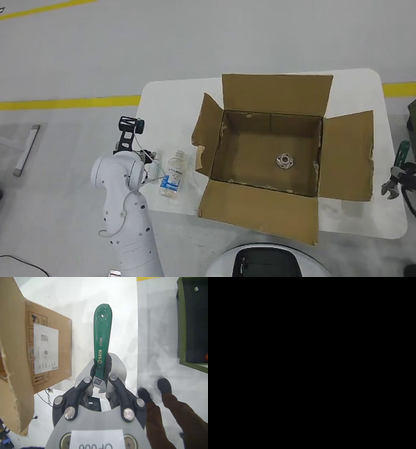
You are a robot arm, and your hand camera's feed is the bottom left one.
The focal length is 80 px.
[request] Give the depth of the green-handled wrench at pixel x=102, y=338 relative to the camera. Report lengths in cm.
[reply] The green-handled wrench at pixel x=102, y=338 sits about 11.1 centimeters away.
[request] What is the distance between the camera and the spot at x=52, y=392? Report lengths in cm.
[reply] Looks like 134.4 centimeters.
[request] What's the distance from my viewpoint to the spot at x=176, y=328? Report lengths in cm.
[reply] I'd say 65.2 centimeters.
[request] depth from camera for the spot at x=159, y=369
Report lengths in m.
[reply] That's 0.749 meters.
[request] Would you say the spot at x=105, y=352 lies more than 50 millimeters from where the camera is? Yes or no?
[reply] yes
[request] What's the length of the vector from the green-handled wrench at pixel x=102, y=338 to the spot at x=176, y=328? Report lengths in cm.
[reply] Approximately 93.1 centimeters.
